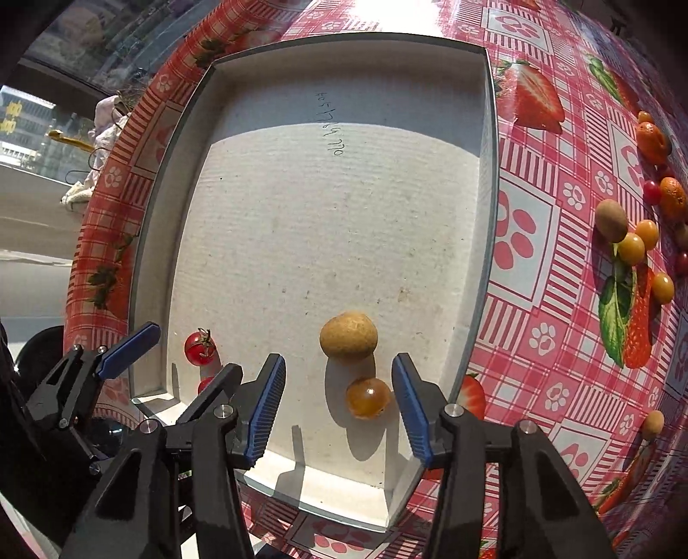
With the white cardboard box at pixel (267, 108) as the fixed target, is the tan longan moved down or up in the image?
A. down B. up
B. up

For the amber cherry tomato at pixel (368, 397) to reach the location of the tan longan at pixel (348, 336), what distances along the camera's left/right, up/down and forward/back are needed?
A. left: 0.01 metres, up: 0.03 metres and back: 0.00 metres B. left: 0.01 metres, down: 0.03 metres and back: 0.00 metres
A. left: 0.01 metres, up: 0.03 metres and back: 0.00 metres

Can you tell me if the tan longan is too wide for a gripper that opens to 0.06 metres?
A. No B. Yes
A. No

